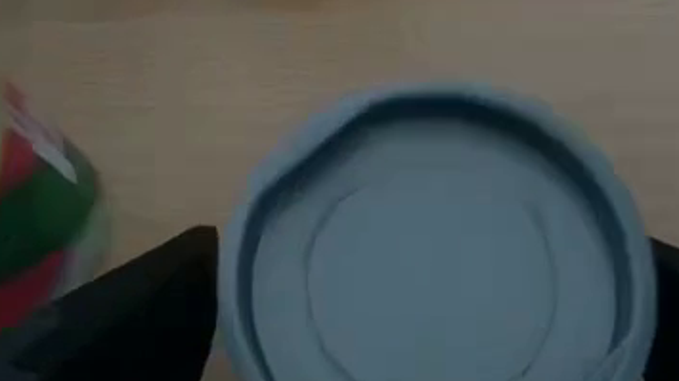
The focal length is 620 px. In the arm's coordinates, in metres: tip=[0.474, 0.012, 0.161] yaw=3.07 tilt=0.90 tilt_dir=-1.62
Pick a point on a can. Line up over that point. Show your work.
Can: at (431, 282)
Going straight down, the gripper lands at: (430, 265)
Error right in the picture ~ 0.000 m
Error up in the picture ~ -0.007 m
Picture right, in the arm's axes = (cos(yaw), sin(yaw)) = (cos(3.07), sin(3.07)) = (-0.997, 0.072)
Picture up, in the arm's axes = (-sin(yaw), cos(yaw)) = (-0.072, -0.997)
Move = error right * picture right + error up * picture up = 0.000 * (-0.997, 0.072) + (-0.007) * (-0.072, -0.997) = (0.001, 0.007) m
Goal = tip + move = (0.474, 0.012) + (0.001, 0.007) = (0.475, 0.019) m
Length of the move = sqrt(0.001**2 + 0.007**2) = 0.007 m
Lined up before moving (within 0.02 m)? 0.007 < 0.02, so yes
